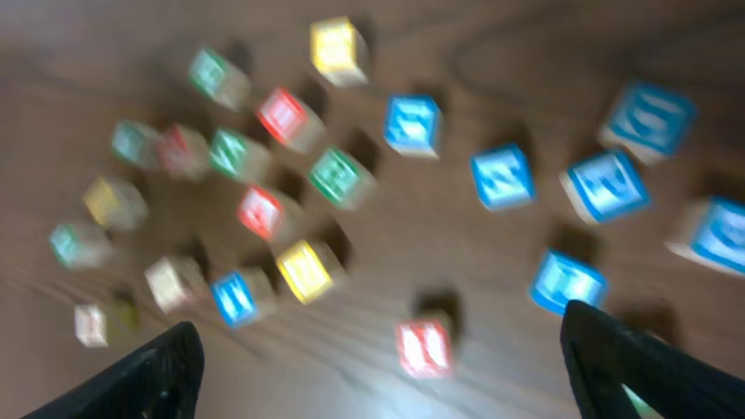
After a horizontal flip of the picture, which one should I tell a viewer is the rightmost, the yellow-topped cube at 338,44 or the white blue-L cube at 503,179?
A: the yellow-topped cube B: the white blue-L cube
A
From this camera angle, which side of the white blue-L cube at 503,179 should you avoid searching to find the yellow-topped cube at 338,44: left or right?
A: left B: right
B
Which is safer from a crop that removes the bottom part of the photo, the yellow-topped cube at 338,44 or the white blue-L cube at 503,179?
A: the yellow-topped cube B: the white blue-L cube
A
